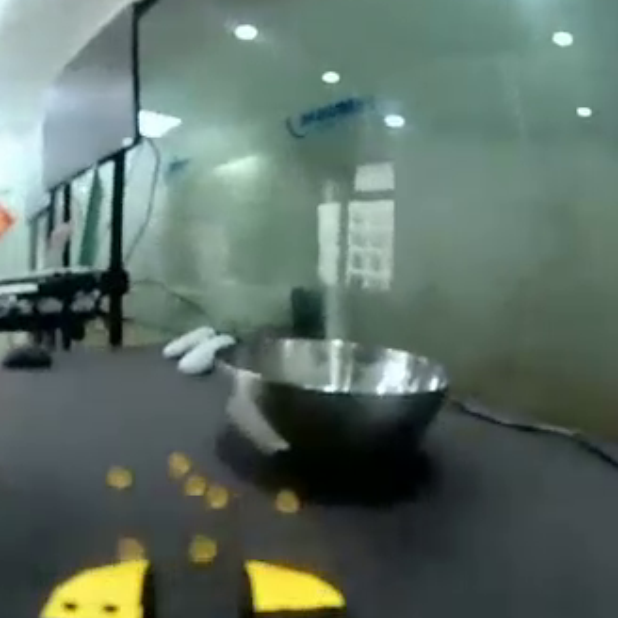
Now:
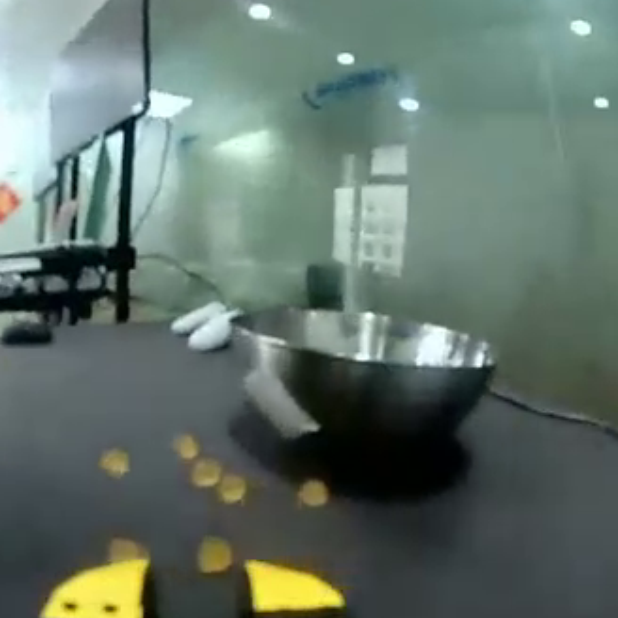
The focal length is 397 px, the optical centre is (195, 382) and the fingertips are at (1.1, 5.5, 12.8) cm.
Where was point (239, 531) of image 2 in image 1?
[223, 535]
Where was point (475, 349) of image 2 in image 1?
[431, 374]
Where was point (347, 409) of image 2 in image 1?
[317, 429]
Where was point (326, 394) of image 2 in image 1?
[297, 417]
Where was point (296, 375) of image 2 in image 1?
[269, 402]
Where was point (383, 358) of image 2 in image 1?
[349, 385]
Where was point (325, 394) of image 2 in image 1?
[295, 418]
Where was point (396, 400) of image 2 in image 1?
[359, 421]
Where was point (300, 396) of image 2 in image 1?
[273, 419]
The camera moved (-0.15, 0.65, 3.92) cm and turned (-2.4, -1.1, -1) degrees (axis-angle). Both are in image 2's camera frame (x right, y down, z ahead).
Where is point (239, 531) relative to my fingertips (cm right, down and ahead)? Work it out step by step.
In image 1: (223, 535)
Lens distortion: too large to triangulate
Depth by eye ≈ 19.4 cm
Right of the camera ≈ 2.2 cm
Down from the camera ≈ 7.7 cm
Offset = (right, down, depth) - fingertips = (2.2, 7.7, 19.4) - (1.1, 5.5, 12.8) = (1.1, 2.2, 6.6) cm
Between the fingers? no
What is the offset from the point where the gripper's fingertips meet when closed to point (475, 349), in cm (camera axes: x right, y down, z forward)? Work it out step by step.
In image 1: (431, 374)
Lens distortion: too large to triangulate
Depth by eye ≈ 25.2 cm
Right of the camera ≈ 21.7 cm
Down from the camera ≈ -2.6 cm
Offset = (right, down, depth) - fingertips = (21.7, -2.6, 25.2) - (1.1, 5.5, 12.8) = (20.6, -8.1, 12.4) cm
Between the fingers? no
